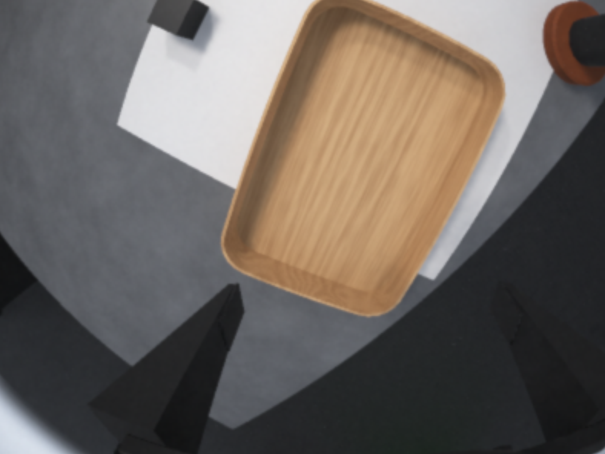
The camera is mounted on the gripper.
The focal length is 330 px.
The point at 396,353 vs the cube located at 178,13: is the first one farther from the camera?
yes
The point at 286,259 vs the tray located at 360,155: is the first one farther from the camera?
yes
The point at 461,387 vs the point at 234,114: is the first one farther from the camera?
yes
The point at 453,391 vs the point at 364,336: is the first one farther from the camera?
yes
